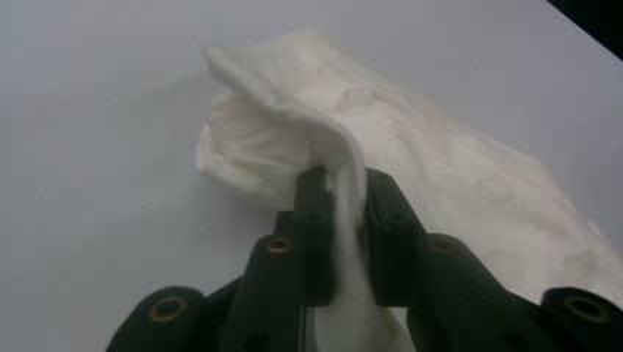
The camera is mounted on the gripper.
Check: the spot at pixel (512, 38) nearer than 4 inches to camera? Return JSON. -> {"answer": false}
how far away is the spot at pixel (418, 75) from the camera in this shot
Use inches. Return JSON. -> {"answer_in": 7.5}
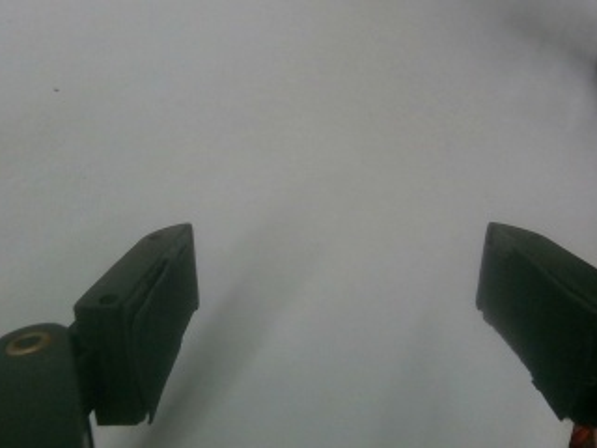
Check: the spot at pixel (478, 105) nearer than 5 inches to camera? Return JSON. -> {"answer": false}
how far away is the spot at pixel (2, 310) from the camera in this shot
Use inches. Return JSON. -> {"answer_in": 4.9}
